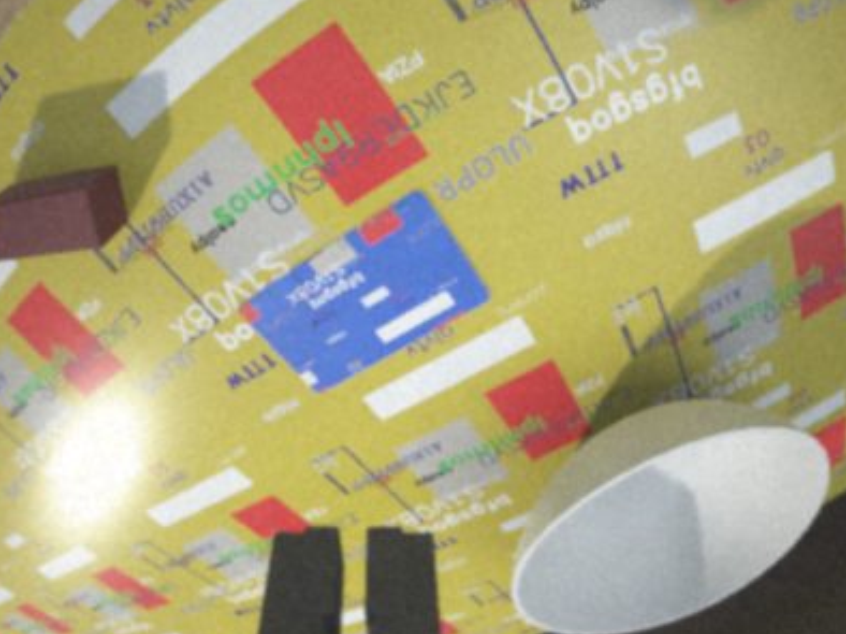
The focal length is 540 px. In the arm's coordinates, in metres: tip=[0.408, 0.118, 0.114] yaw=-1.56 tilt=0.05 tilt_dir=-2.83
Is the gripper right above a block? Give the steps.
Block: at (56, 213)
Where the gripper would land: (363, 317)
Offset right in the image ≈ -0.101 m
Offset up in the image ≈ 0.062 m
Image right, in the arm's axes = (cos(yaw), sin(yaw)) = (cos(-1.56), sin(-1.56)) = (0.011, -1.000)
Image up, in the arm's axes = (-sin(yaw), cos(yaw)) = (1.000, 0.011)
Move = offset right × image right + offset up × image up = -0.101 × (0.011, -1.000) + 0.062 × (1.000, 0.011) = (0.061, 0.102) m
Target = tip + move = (0.408, 0.118) + (0.061, 0.102) = (0.469, 0.220) m
Length of the move = √(0.061² + 0.102²) = 0.119 m
Lined up (within 0.02 m)? 0.119 ≥ 0.02, so no
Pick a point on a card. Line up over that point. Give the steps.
Card: at (366, 295)
Where the gripper would land: (363, 317)
Offset right in the image ≈ 0.001 m
Offset up in the image ≈ 0.010 m
Image right, in the arm's axes = (cos(yaw), sin(yaw)) = (cos(-1.56), sin(-1.56)) = (0.011, -1.000)
Image up, in the arm's axes = (-sin(yaw), cos(yaw)) = (1.000, 0.011)
Move = offset right × image right + offset up × image up = 0.001 × (0.011, -1.000) + 0.010 × (1.000, 0.011) = (0.010, -0.001) m
Target = tip + move = (0.408, 0.118) + (0.010, -0.001) = (0.418, 0.117) m
Length of the move = √(0.010² + (-0.001)²) = 0.010 m
Lined up already (within 0.02 m)? 0.010 < 0.02, so yes
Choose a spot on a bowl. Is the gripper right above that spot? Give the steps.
Bowl: at (666, 516)
Where the gripper would land: (363, 317)
Offset right in the image ≈ 0.176 m
Offset up in the image ≈ -0.136 m
Image right, in the arm's axes = (cos(yaw), sin(yaw)) = (cos(-1.56), sin(-1.56)) = (0.011, -1.000)
Image up, in the arm's axes = (-sin(yaw), cos(yaw)) = (1.000, 0.011)
Move = offset right × image right + offset up × image up = 0.176 × (0.011, -1.000) + (-0.136) × (1.000, 0.011) = (-0.134, -0.177) m
Target = tip + move = (0.408, 0.118) + (-0.134, -0.177) = (0.274, -0.059) m
Length of the move = √((-0.134)² + (-0.177)²) = 0.222 m
Lined up (within 0.02 m)? 0.222 ≥ 0.02, so no
